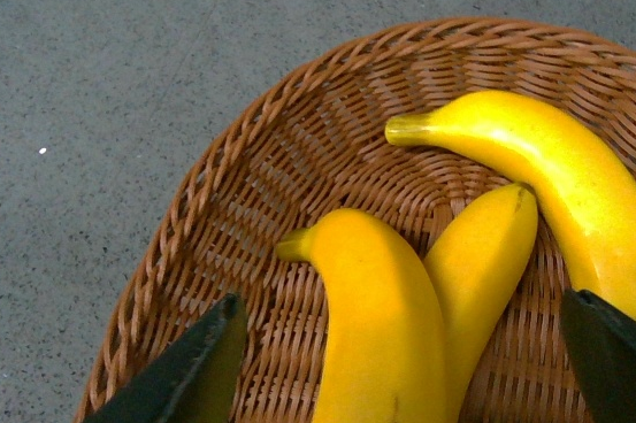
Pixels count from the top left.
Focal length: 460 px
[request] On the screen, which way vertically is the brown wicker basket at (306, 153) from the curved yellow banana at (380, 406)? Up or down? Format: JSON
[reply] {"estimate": "up"}
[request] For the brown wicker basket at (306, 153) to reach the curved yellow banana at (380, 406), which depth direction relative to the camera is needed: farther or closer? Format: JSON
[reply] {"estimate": "closer"}
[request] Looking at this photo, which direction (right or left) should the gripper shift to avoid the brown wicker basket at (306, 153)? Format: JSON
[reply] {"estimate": "right"}
